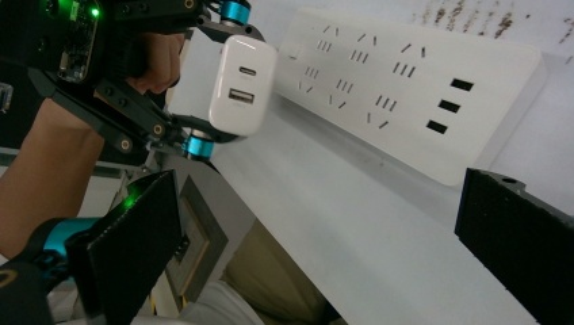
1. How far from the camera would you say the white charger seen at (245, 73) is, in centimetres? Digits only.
14.6
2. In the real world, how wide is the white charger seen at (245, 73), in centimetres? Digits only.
2.7
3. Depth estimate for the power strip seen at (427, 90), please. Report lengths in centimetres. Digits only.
18.9
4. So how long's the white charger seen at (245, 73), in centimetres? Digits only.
4.7
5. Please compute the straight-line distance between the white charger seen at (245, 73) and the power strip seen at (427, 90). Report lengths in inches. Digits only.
4.7
